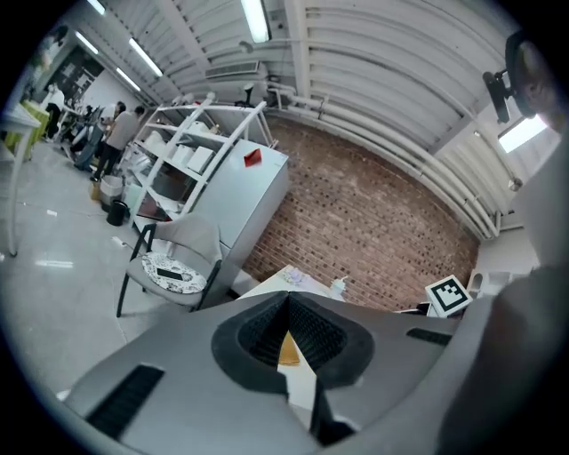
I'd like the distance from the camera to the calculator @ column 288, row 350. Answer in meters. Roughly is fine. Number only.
0.28
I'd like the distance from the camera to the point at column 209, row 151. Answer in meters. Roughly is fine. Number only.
1.14
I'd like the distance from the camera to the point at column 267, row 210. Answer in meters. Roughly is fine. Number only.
1.28
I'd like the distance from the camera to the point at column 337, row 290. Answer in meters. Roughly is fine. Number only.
0.94
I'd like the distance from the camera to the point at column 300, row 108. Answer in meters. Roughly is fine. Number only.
1.52
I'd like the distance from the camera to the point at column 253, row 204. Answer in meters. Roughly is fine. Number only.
1.00
